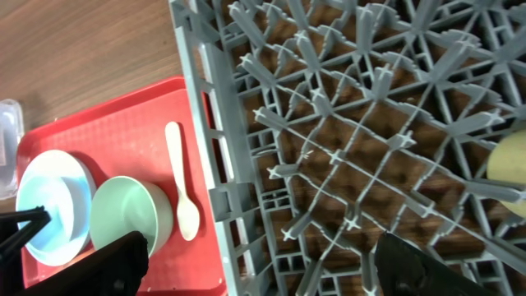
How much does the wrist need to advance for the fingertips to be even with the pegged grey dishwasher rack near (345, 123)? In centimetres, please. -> 20.7 cm
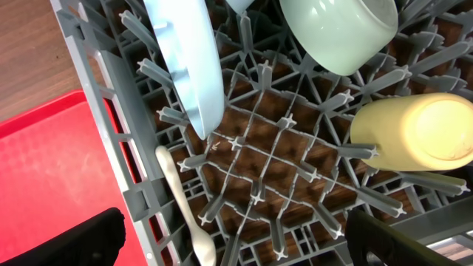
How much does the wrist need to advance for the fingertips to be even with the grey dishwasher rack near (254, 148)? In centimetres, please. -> 18.4 cm
